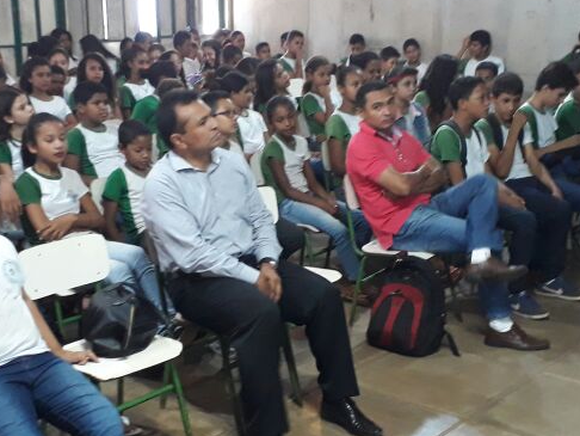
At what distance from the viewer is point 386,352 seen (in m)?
4.24

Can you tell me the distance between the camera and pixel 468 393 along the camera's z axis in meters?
3.82

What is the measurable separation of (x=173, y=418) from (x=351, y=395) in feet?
2.29

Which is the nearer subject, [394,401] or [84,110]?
[394,401]

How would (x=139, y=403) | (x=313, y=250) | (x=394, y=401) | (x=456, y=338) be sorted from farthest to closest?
(x=313, y=250) > (x=456, y=338) > (x=394, y=401) > (x=139, y=403)

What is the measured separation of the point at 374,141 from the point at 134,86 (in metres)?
3.27

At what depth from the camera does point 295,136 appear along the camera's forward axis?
5219mm

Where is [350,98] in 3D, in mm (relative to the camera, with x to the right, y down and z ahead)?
(340, -675, 5358)

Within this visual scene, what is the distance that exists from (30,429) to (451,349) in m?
2.25

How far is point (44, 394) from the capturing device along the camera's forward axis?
8.79 ft

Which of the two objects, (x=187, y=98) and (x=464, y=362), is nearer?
(x=187, y=98)

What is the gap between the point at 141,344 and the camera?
10.1 ft

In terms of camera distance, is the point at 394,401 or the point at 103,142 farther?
the point at 103,142

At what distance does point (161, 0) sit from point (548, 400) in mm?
8213

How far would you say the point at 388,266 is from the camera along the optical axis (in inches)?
172

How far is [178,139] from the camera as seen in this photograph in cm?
341

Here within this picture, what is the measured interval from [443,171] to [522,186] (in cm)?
76

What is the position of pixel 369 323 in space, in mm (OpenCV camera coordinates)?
(369, 491, 4364)

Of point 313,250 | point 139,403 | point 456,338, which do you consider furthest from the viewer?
point 313,250

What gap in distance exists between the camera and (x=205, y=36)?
38.2ft

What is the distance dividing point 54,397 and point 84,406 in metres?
0.10

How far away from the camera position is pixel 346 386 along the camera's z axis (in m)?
3.44

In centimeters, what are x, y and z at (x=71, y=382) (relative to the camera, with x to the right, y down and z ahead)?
(-64, 48, 271)
